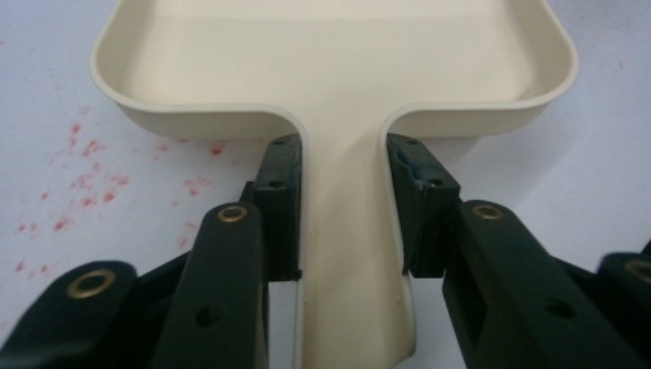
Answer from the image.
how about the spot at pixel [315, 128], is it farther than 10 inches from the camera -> No
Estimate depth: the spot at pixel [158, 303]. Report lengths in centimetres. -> Maybe 6.0 centimetres.
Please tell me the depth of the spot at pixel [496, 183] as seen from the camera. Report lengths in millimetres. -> 145 millimetres, roughly.
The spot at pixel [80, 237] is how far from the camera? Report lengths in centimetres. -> It's roughly 14.7 centimetres from the lens.
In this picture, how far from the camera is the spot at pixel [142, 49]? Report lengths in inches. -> About 5.0 inches from the camera.
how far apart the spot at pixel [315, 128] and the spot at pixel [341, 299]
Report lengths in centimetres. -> approx 5.7 centimetres
